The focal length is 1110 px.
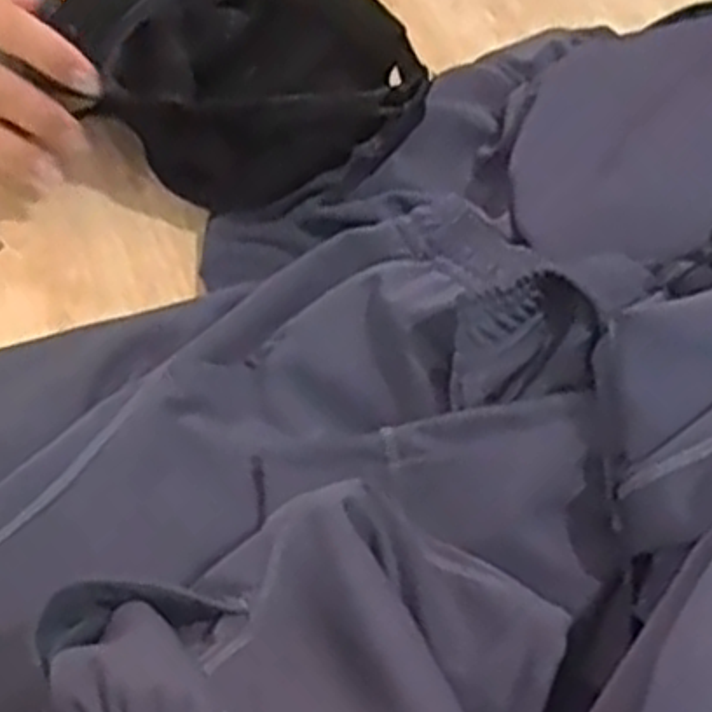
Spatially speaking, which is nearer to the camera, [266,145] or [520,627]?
[520,627]

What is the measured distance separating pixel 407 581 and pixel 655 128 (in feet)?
0.907

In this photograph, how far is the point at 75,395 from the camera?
53.1 centimetres

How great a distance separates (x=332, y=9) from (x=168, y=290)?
0.217 m

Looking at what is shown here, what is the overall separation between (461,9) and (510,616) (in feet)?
1.510

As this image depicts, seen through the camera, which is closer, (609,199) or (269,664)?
(269,664)

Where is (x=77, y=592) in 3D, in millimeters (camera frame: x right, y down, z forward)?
(-109, 93, 423)

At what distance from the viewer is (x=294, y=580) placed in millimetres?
427

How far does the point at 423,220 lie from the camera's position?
1.927 feet

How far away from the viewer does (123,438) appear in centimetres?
51.8

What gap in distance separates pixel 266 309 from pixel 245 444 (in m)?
0.074

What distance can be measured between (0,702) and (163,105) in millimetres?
330

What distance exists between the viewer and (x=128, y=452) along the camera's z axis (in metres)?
0.517

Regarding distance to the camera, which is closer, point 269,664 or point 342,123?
point 269,664

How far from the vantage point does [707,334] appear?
1.512 feet

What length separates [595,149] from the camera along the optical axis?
1.933 feet

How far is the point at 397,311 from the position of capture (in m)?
0.538

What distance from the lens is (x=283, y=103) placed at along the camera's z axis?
58.5cm

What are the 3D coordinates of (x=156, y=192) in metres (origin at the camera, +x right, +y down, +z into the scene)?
(-0.114, -0.092, 0.628)

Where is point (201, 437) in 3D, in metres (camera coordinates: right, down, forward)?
(-0.075, 0.040, 0.532)

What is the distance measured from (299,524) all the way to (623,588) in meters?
0.138
